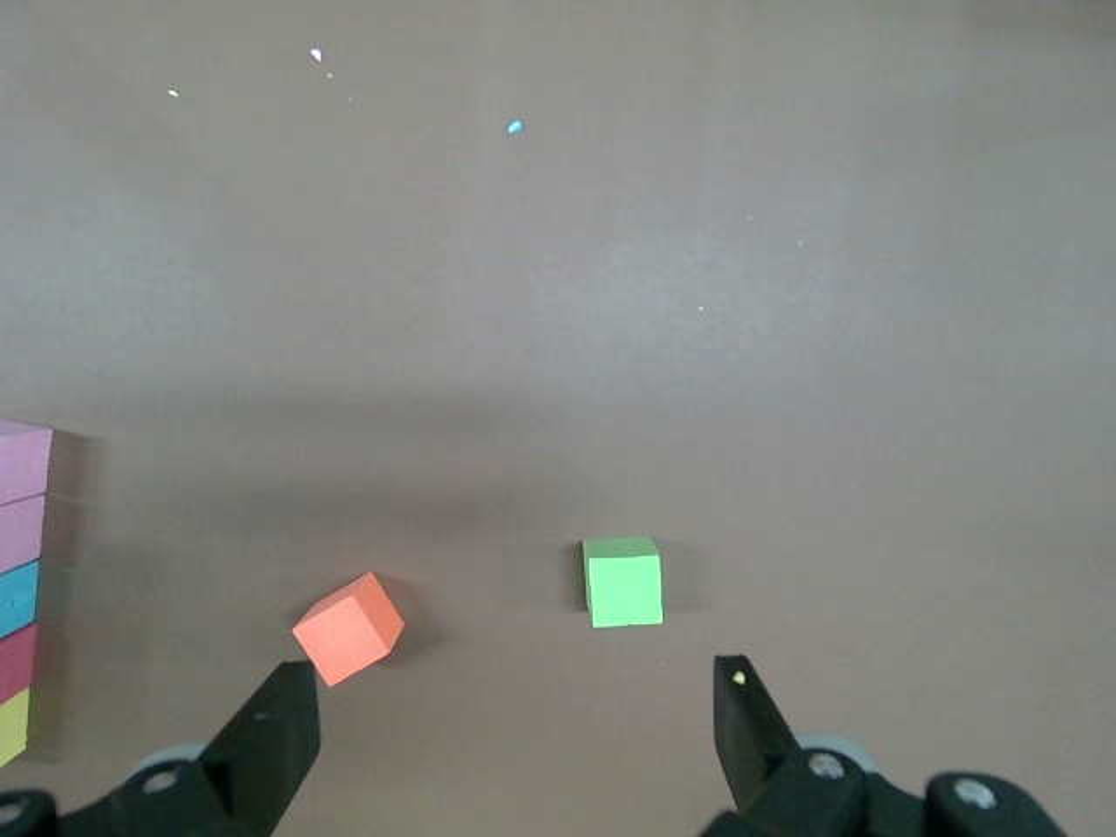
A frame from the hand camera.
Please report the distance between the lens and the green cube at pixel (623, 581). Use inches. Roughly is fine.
22 in
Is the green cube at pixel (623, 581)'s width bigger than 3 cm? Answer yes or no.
yes
